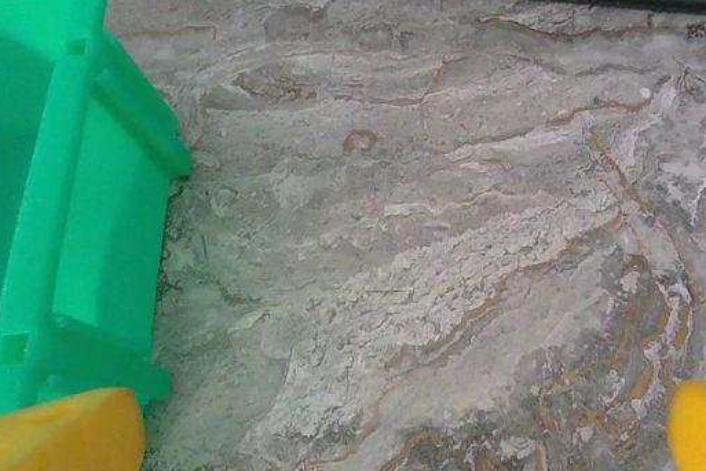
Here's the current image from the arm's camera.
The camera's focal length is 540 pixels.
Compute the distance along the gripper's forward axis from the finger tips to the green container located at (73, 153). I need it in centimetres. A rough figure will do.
7 cm
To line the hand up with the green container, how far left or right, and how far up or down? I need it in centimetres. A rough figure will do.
9 cm to the left; 2 cm up
